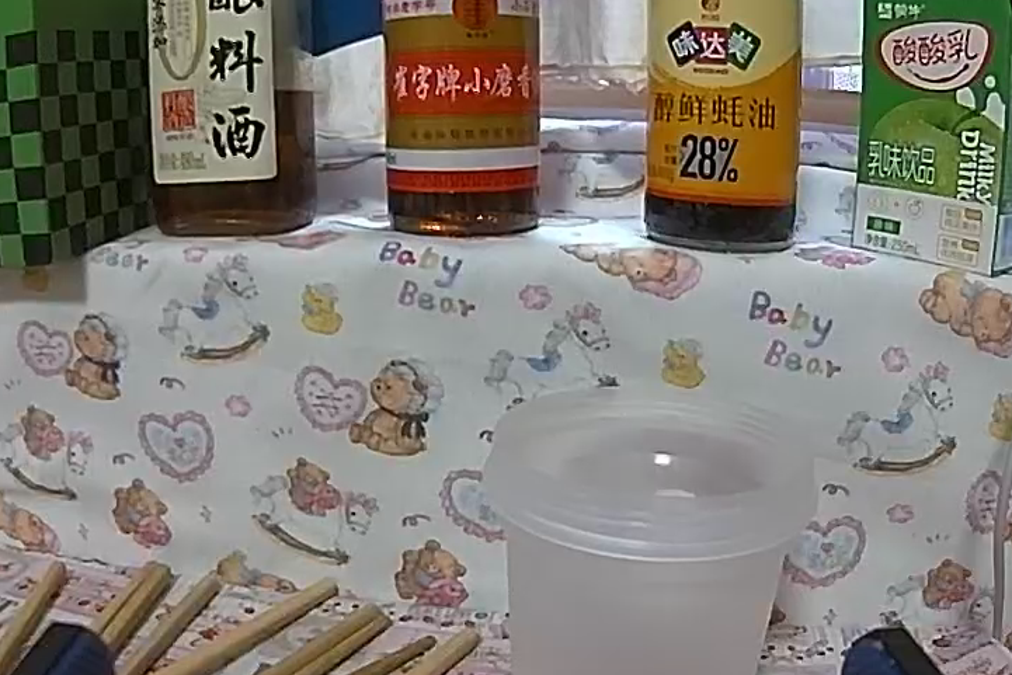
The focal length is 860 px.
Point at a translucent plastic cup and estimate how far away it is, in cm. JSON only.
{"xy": [649, 578], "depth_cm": 20.7}
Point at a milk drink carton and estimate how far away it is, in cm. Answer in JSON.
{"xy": [943, 129], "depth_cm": 27.6}
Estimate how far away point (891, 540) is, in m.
0.302
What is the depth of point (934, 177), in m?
0.284
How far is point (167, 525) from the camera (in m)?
0.352
